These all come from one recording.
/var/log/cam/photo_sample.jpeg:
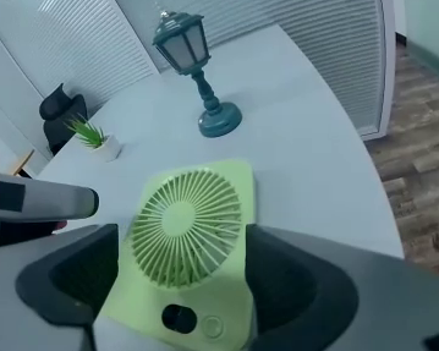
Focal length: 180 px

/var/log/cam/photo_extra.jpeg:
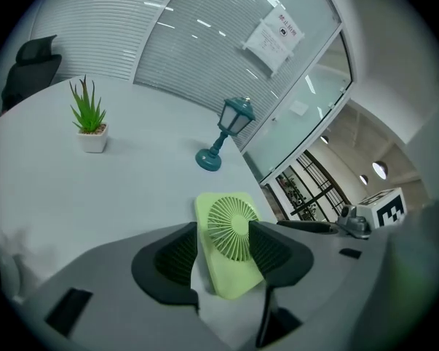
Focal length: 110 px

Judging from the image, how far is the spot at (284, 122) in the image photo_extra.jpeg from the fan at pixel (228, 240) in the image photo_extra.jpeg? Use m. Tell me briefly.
About 2.022 m.
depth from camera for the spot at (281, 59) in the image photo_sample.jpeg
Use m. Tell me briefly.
0.366 m from the camera.
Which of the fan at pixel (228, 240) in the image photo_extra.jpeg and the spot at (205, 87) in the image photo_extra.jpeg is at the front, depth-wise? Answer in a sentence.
The fan at pixel (228, 240) in the image photo_extra.jpeg is nearer.
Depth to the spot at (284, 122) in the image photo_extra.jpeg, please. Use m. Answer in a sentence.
I'd estimate 1.554 m.
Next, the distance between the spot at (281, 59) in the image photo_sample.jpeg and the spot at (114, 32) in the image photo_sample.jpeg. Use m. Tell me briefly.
Roughly 0.807 m in a straight line.
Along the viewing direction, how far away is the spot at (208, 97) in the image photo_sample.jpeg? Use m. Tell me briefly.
Looks like 0.258 m.
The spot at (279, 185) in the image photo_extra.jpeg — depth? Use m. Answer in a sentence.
It's roughly 2.035 m from the lens.
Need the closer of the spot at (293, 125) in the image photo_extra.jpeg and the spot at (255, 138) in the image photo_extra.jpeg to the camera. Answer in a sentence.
The spot at (255, 138) in the image photo_extra.jpeg is nearer the lens.
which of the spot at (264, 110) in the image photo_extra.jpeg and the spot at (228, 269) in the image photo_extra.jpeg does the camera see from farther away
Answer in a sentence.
I'd go with the spot at (264, 110) in the image photo_extra.jpeg.
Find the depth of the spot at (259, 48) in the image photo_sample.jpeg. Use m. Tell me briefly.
Roughly 0.462 m from the viewpoint.
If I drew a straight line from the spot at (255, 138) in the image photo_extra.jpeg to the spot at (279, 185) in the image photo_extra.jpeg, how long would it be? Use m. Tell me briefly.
Best guess: 1.424 m.
